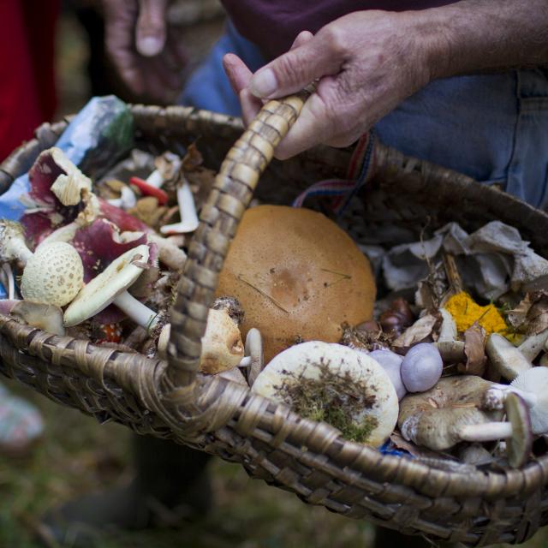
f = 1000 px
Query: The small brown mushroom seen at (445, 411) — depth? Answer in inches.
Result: Approximately 26.0 inches.
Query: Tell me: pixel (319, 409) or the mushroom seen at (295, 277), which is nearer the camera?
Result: That's pixel (319, 409).
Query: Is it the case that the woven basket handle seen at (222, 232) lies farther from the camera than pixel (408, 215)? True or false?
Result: False
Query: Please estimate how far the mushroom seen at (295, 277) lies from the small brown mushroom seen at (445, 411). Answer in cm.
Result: Best guess: 16.5 centimeters.
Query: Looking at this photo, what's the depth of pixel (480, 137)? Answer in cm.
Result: It's roughly 82.5 centimeters from the lens.
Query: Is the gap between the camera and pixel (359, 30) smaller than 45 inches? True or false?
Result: True
